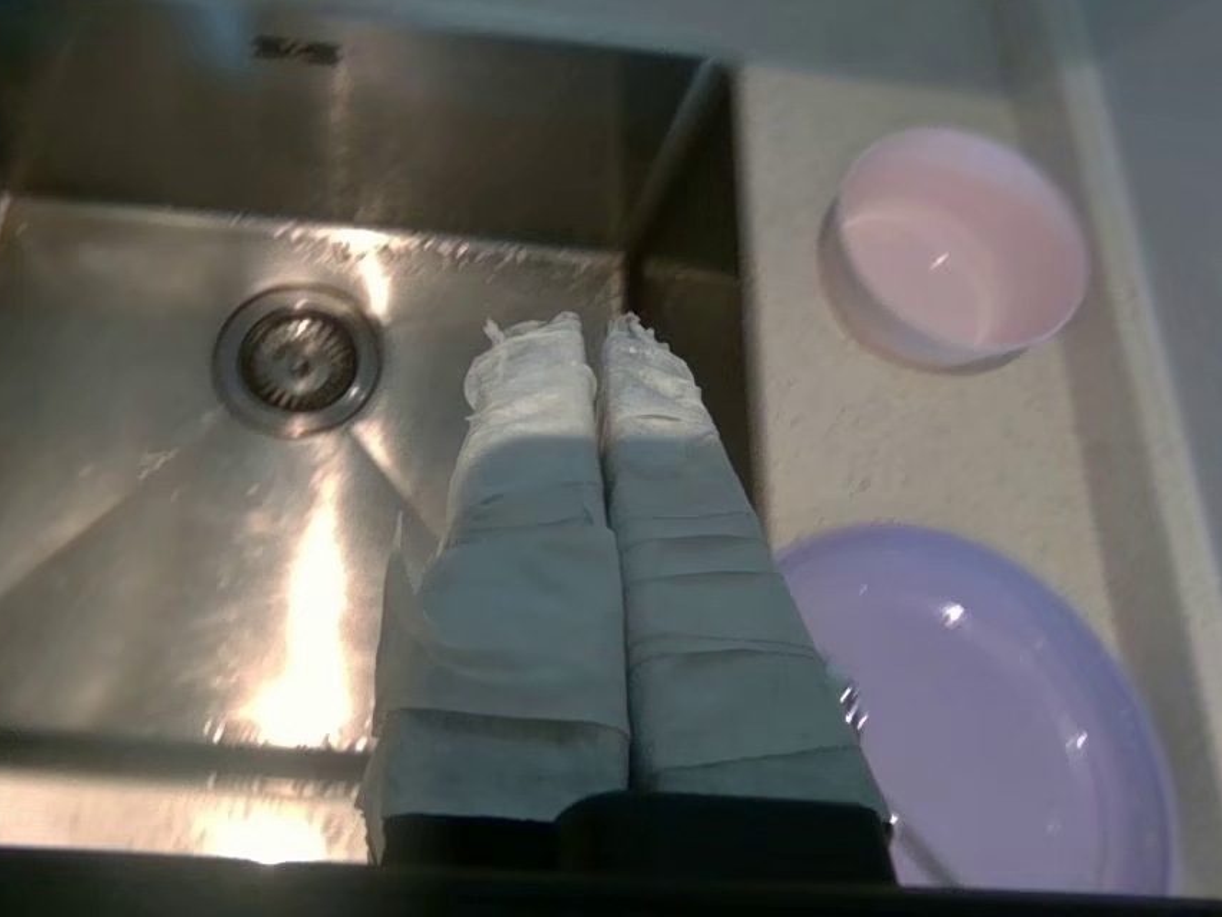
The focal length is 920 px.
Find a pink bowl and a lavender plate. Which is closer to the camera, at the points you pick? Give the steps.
Pink bowl: at (954, 266), depth ≈ 47.0 cm
Lavender plate: at (1011, 746), depth ≈ 37.8 cm
Depths: 37.8 < 47.0
Answer: lavender plate
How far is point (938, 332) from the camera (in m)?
0.449
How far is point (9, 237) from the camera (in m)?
0.642
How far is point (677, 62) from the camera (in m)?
0.511
